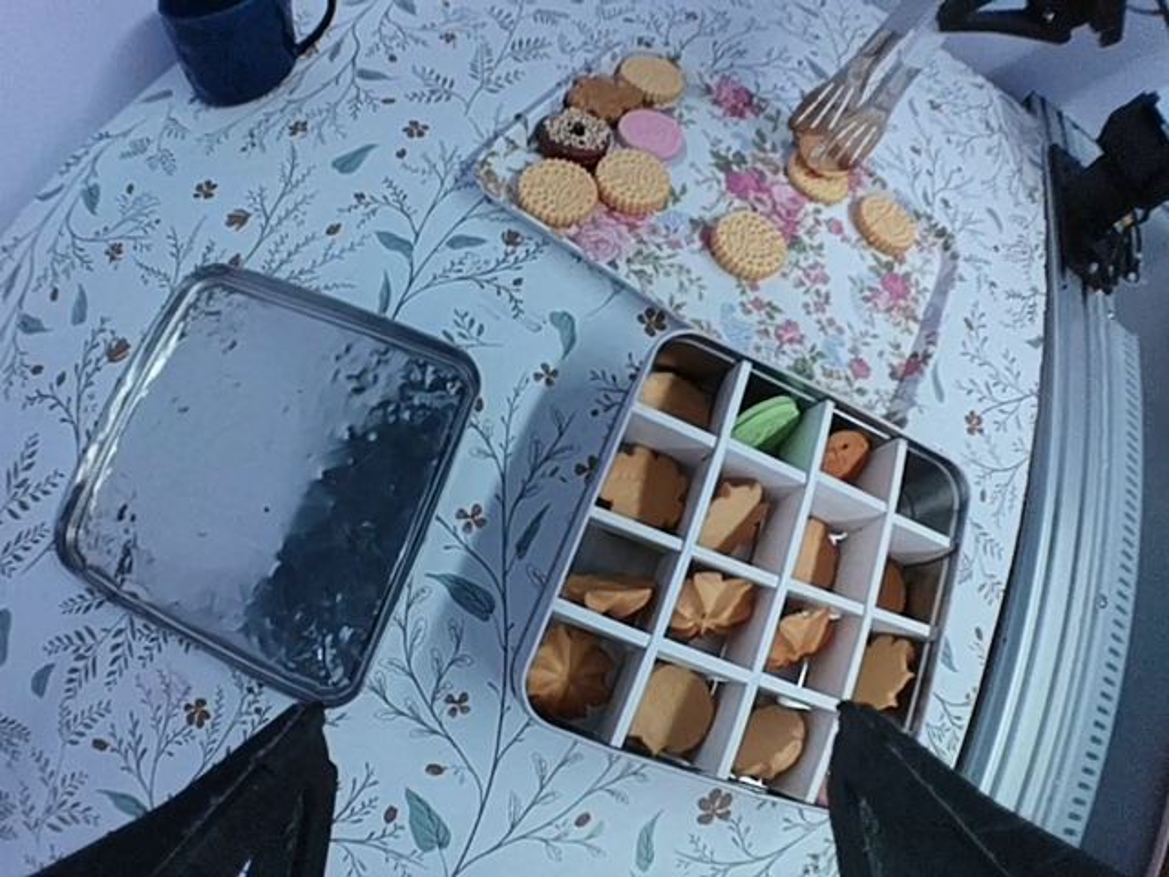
The true width of the cookie at (558, 190) is 46 mm.
The segment joining the cookie at (558, 190) and the square shiny metal lid at (265, 464) has a length of 219 mm.
Comparing how far the square shiny metal lid at (265, 464) and the cookie at (558, 190) are from the camera, the farther is the cookie.
The dark blue mug at (238, 46) sits 306 mm from the camera.
